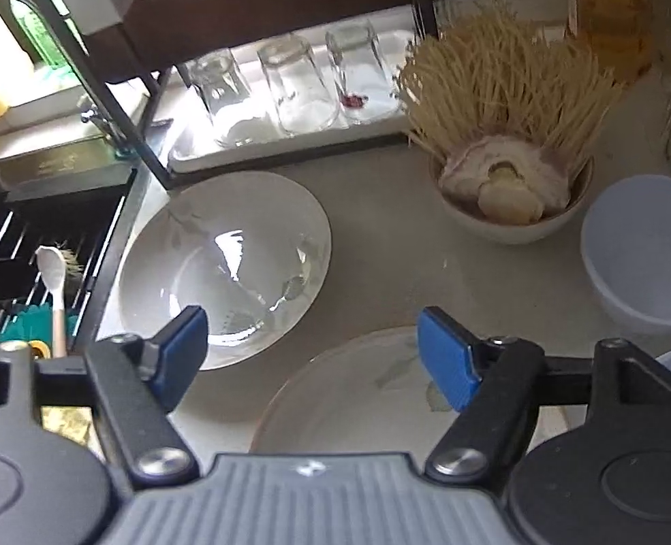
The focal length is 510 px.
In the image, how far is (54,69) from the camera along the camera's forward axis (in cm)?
66.8

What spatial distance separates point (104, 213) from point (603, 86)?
543 mm

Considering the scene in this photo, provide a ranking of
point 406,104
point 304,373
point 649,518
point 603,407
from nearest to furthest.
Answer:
point 649,518, point 603,407, point 304,373, point 406,104

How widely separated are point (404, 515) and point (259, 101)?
500mm

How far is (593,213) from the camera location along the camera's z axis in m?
0.310

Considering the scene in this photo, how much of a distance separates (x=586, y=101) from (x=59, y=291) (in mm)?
575

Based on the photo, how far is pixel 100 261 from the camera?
48.7 centimetres

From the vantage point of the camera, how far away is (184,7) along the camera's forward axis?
15.78 inches

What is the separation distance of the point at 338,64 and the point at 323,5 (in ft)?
0.203

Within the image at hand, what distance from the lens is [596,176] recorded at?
0.376 meters

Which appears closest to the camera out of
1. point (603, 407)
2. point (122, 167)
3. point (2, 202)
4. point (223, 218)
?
point (603, 407)

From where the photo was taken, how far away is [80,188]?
1.813 ft

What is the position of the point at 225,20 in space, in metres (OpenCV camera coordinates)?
(-0.101, -0.231, 0.415)

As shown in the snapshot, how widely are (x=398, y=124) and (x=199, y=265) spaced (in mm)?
218

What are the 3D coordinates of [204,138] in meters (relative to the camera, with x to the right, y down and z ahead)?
(-0.139, -0.140, 0.505)

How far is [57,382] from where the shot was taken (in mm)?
81

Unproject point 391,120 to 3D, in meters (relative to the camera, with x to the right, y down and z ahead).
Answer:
(0.051, -0.136, 0.437)

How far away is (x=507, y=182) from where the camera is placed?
0.290m

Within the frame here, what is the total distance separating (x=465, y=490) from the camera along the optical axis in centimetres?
5.6

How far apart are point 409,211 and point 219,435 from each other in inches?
9.05

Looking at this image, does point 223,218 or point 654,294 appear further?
point 223,218

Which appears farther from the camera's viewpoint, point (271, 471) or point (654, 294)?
point (654, 294)

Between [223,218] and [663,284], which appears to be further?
[223,218]
